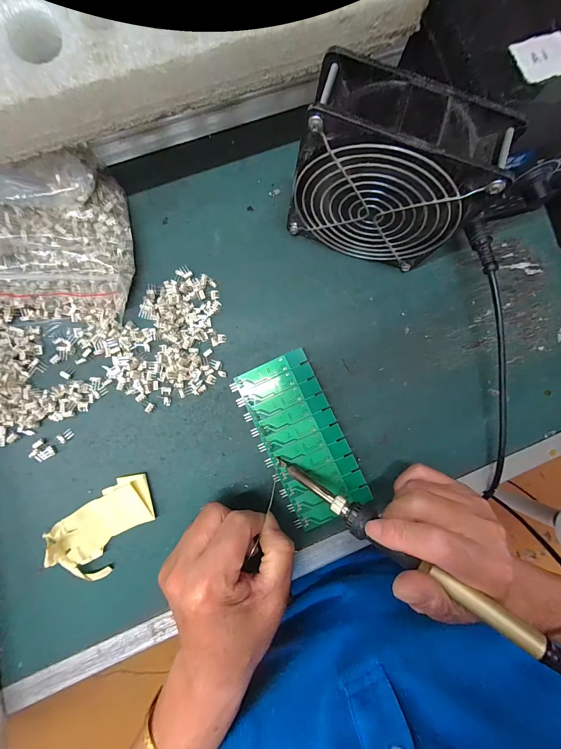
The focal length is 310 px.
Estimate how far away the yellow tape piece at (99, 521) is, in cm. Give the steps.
Endpoints: (44, 567), (150, 489)
Actual span ~ 10.1 cm
Apparent span = sqrt((150 - 44)**2 + (567 - 489)**2) = 132 px
Depth = focal length * actual span / apparent span = 310 * 10.1 / 132 = 23.7 cm
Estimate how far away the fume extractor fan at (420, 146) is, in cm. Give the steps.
Endpoints: (308, 112), (512, 180)
Actual span ~ 15.5 cm
Apparent span = sqrt((512 - 308)**2 + (180 - 112)**2) = 215 px
Depth = focal length * actual span / apparent span = 310 * 15.5 / 215 = 22.3 cm
